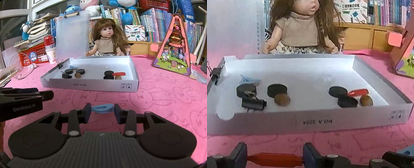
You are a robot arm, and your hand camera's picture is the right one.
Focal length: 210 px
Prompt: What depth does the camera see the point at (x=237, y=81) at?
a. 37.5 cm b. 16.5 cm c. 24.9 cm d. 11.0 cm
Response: a.

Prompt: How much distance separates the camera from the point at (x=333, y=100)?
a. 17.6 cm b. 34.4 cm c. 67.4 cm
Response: b.

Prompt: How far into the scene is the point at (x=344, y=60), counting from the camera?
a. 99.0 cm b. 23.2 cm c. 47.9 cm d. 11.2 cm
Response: c.

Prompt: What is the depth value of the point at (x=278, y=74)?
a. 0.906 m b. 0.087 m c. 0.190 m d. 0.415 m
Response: d.

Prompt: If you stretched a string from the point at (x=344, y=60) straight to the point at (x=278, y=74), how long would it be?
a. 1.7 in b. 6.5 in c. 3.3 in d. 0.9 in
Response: b.

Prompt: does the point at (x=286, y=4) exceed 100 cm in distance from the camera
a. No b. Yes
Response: a.

